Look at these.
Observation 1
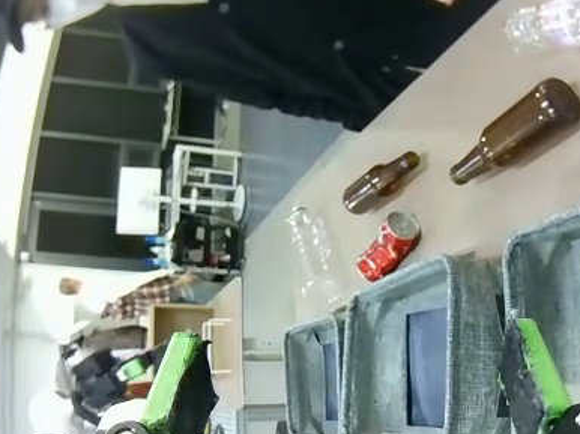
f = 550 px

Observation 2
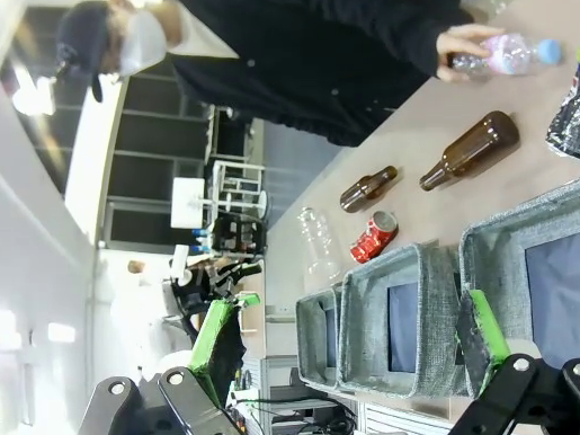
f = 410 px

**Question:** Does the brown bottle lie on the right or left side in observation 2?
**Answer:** right

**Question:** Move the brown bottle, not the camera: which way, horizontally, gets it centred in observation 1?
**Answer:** left

